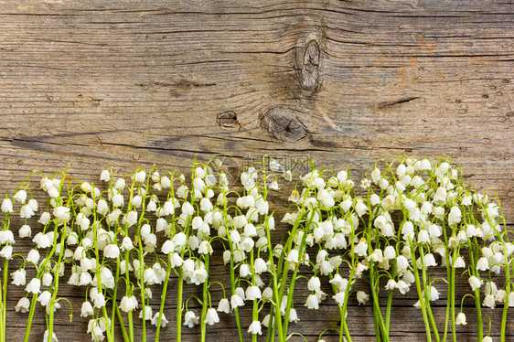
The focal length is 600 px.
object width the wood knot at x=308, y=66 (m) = 0.01
